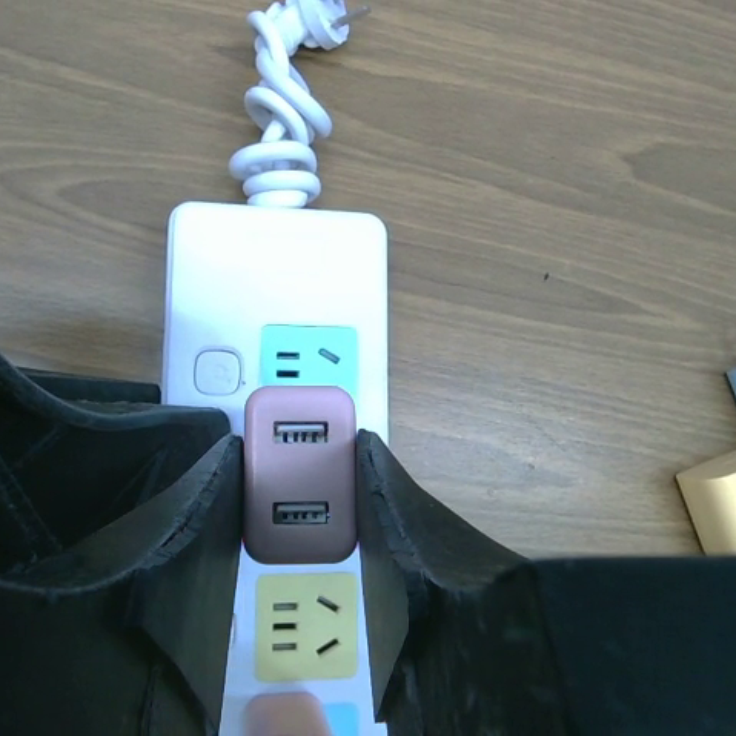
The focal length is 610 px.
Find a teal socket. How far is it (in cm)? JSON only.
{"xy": [308, 355], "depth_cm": 21.0}
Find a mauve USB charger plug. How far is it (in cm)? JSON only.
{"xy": [301, 478], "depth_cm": 11.2}
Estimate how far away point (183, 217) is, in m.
0.21
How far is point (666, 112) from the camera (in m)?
0.29
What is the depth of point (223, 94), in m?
0.25
